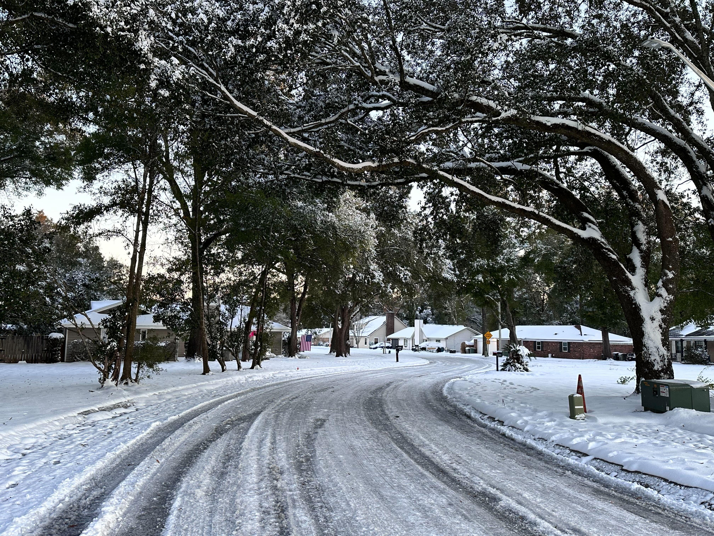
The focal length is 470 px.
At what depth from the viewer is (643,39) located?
9.34 metres

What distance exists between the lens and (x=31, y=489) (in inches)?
183

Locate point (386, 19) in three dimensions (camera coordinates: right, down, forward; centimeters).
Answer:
(60, -504, 945)

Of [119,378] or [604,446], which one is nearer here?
[604,446]

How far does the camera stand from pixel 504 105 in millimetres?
9422

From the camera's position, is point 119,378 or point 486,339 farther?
point 486,339

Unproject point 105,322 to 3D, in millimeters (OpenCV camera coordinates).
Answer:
(-7040, 1535, 13023)

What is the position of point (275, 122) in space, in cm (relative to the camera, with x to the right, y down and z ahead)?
(-198, -356, 1137)

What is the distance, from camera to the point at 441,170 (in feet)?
37.4

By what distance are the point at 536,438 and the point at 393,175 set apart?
815 cm

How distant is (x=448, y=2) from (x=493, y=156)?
452 centimetres

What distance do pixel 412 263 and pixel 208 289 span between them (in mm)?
16667

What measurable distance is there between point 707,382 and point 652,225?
4.81 metres

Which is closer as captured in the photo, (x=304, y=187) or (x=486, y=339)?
(x=304, y=187)

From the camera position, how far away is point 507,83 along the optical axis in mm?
10422

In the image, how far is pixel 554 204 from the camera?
647 inches

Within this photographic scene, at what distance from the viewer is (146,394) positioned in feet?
38.5

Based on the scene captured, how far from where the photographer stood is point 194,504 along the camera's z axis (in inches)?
172

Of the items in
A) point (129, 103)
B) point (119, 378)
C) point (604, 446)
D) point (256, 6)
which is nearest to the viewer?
point (604, 446)

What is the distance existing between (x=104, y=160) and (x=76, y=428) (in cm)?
858

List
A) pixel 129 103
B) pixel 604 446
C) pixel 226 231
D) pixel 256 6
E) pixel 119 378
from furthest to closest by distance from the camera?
pixel 226 231, pixel 119 378, pixel 129 103, pixel 256 6, pixel 604 446

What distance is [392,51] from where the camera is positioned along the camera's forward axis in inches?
418

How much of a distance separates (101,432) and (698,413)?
33.2ft
